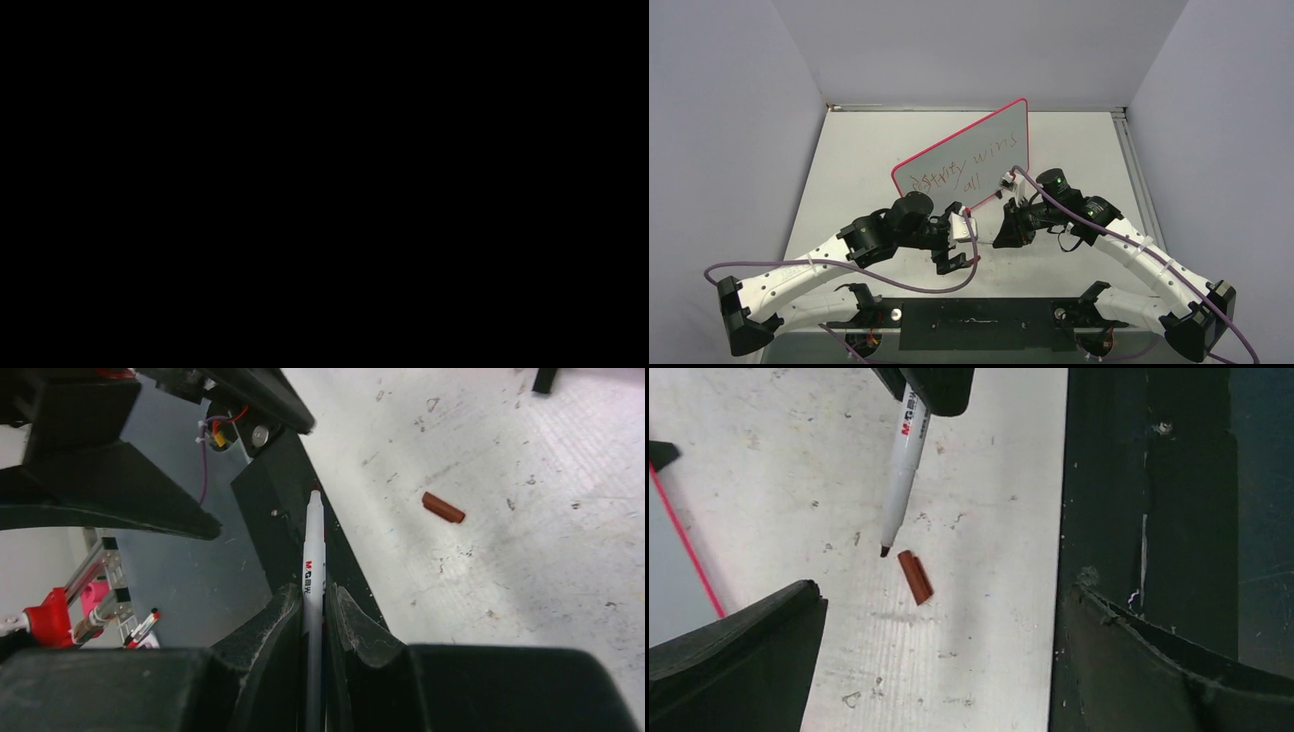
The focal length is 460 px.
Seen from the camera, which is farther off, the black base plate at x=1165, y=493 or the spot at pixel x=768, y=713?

The black base plate at x=1165, y=493, by depth.

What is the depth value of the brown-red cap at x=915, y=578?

The camera is 342 millimeters from the brown-red cap at x=915, y=578.

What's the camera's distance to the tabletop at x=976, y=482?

That's 356 millimeters.

